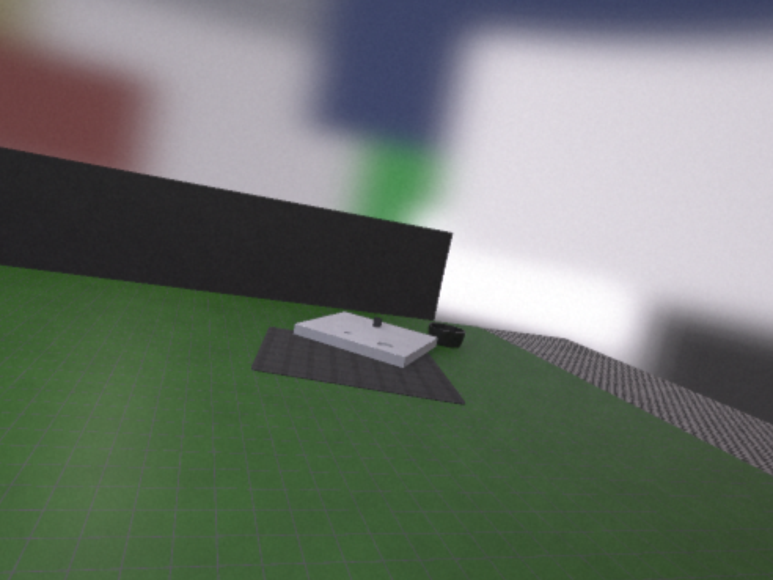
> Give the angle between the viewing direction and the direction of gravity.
82 deg.
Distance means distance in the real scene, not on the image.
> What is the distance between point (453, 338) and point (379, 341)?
197 millimeters.
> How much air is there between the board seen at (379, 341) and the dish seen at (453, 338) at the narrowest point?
19 millimeters.
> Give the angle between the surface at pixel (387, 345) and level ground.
3 deg.
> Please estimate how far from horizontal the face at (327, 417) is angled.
0 deg.
